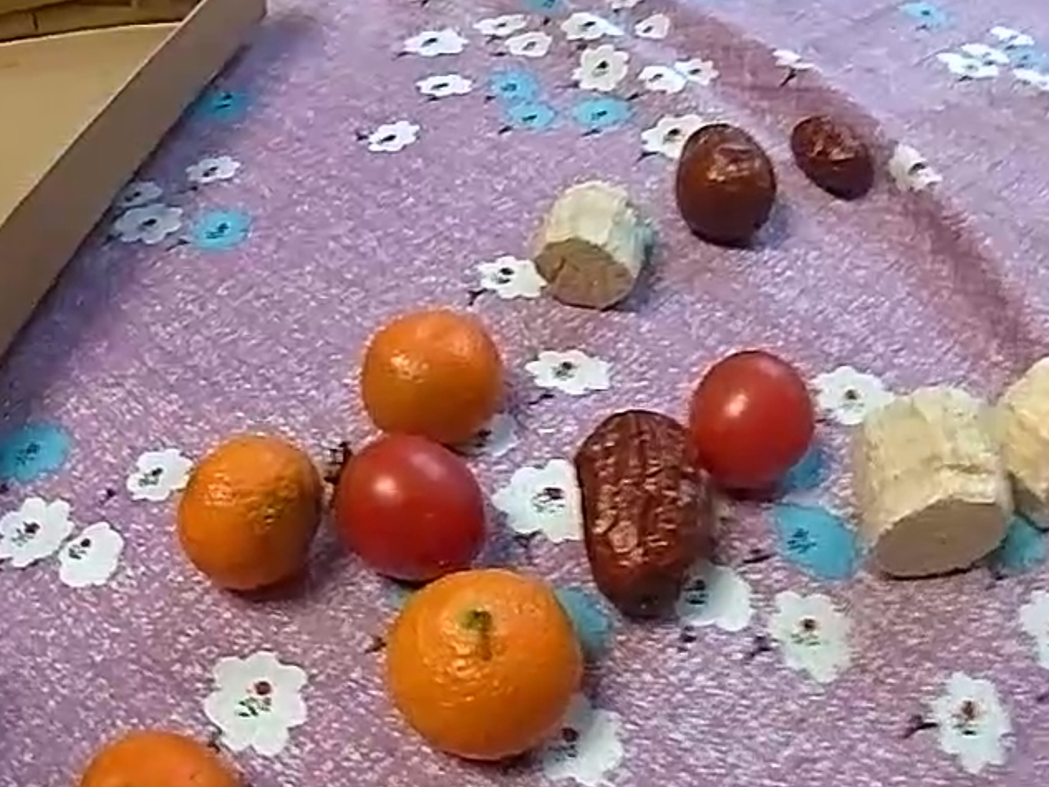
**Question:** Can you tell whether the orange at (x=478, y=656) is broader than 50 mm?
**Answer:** no

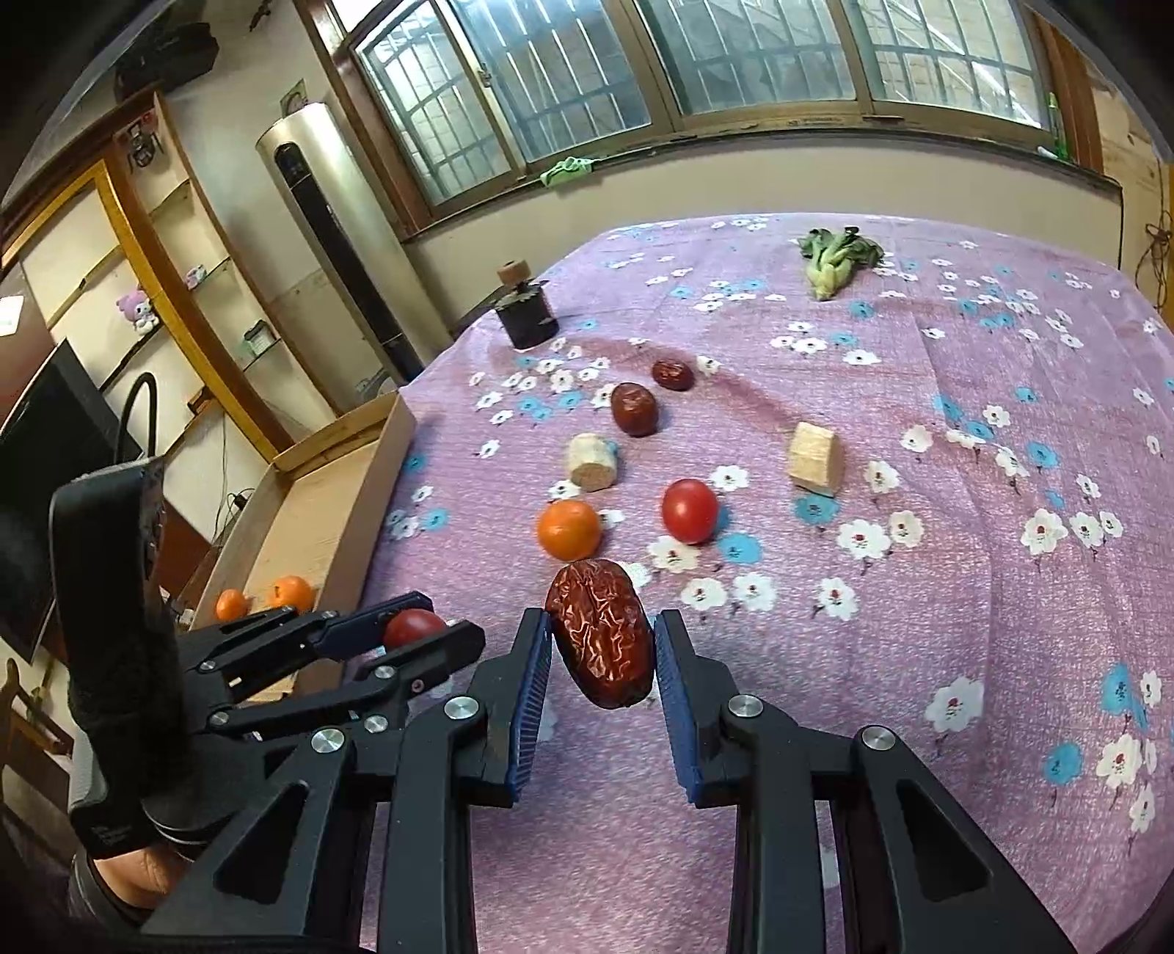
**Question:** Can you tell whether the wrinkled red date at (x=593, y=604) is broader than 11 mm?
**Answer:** yes

